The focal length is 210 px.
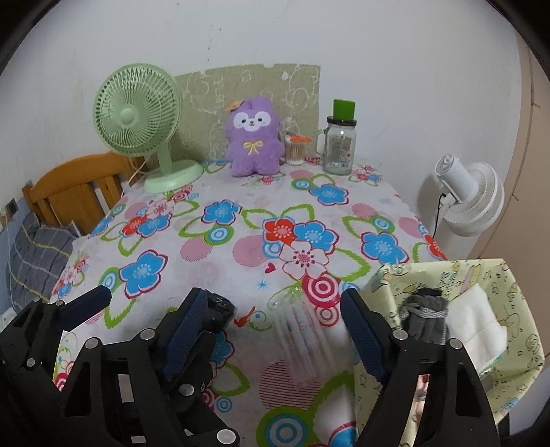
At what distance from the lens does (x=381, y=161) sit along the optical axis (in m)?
0.608

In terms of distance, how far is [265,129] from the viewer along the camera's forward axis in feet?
1.508

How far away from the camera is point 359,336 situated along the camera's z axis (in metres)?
0.080

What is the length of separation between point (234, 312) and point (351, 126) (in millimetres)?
445

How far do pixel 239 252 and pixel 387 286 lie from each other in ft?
0.706

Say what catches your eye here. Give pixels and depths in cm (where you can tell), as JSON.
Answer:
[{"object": "white folded cloth", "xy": [478, 325]}, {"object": "pale green fabric box", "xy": [481, 275]}, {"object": "grey rolled sock", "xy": [426, 320], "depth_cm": 12.9}, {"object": "clear packet", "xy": [303, 339]}]

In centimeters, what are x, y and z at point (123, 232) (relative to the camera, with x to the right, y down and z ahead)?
(-30.1, -0.7, 34.9)

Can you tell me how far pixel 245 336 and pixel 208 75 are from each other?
61.1cm

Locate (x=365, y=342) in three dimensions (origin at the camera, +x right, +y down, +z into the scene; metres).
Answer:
(0.038, 0.044, 0.073)

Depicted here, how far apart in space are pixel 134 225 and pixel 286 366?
0.379 metres

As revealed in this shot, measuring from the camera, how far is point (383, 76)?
42.5 cm

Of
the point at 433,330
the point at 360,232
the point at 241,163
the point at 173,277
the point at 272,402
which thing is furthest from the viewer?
the point at 241,163

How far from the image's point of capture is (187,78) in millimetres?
435

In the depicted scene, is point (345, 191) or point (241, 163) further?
point (241, 163)

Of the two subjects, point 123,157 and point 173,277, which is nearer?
point 173,277

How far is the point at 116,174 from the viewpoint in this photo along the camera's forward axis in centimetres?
56.3

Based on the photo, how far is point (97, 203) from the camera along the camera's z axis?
2.135 ft

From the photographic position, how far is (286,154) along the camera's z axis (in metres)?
0.538
